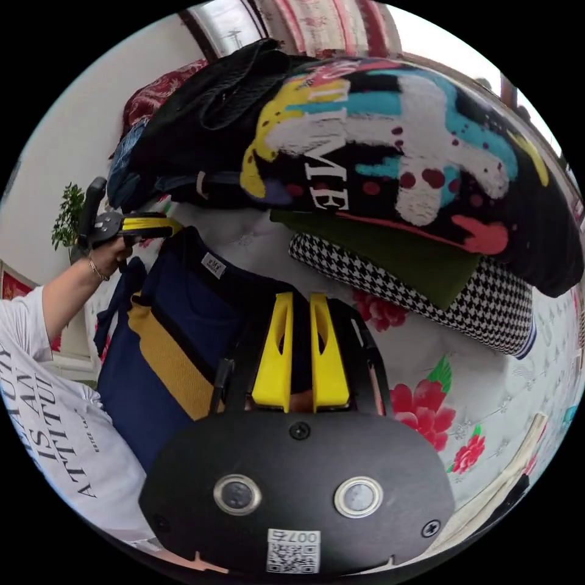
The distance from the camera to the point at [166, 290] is 25.8 centimeters.
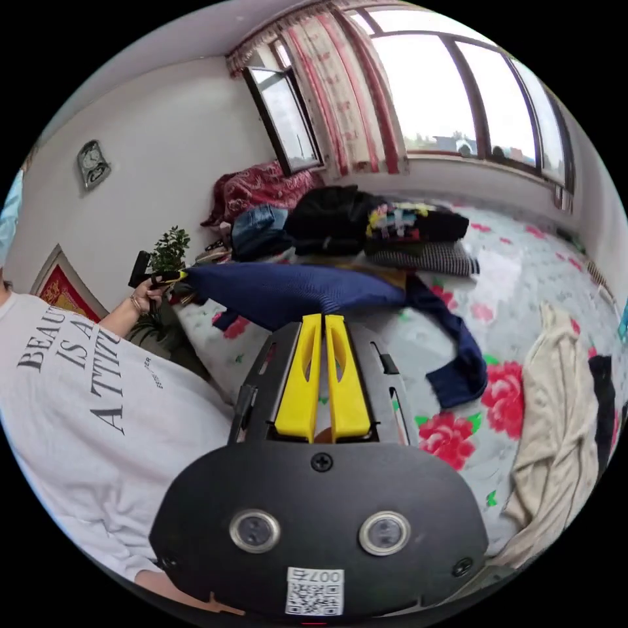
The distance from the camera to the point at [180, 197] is 113.7 centimeters.
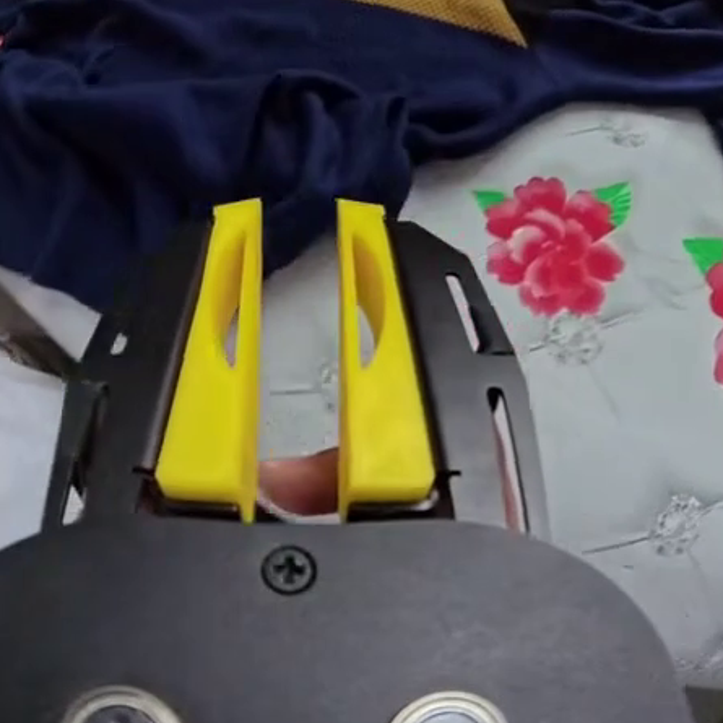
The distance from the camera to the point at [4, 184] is 25.4 centimeters.
